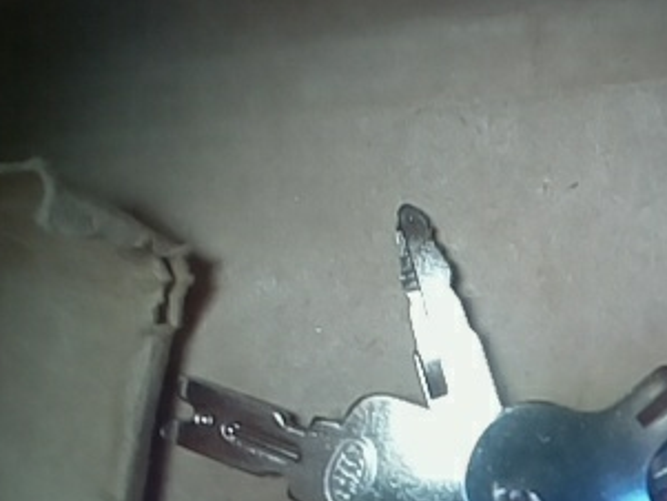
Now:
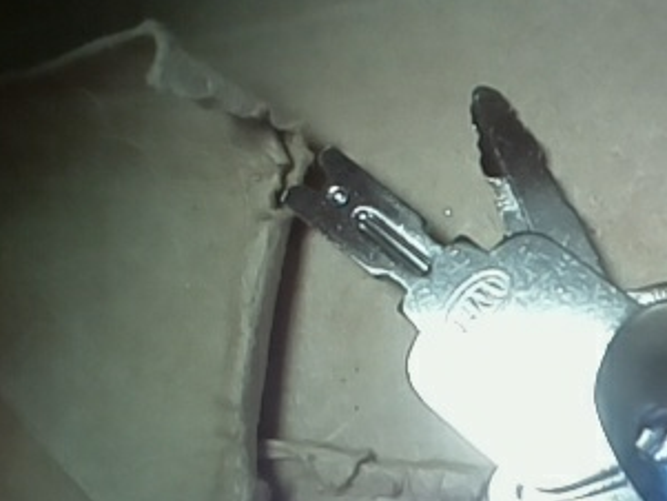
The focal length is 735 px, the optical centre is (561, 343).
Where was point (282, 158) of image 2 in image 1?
[165, 276]
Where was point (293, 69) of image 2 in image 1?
[178, 181]
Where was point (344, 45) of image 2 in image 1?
[228, 164]
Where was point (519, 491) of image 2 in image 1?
moved
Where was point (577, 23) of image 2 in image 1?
[443, 169]
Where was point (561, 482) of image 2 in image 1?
moved
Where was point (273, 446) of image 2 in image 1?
out of view
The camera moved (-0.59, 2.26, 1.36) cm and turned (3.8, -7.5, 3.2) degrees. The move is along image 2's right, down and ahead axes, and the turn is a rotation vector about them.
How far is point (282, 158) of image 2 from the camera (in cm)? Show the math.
Same point in image 1: (165, 276)
Lens distortion: too large to triangulate
Depth ≈ 8.9 cm
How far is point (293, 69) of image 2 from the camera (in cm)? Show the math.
Same point in image 1: (178, 181)
Lens distortion: too large to triangulate
Depth ≈ 9.3 cm
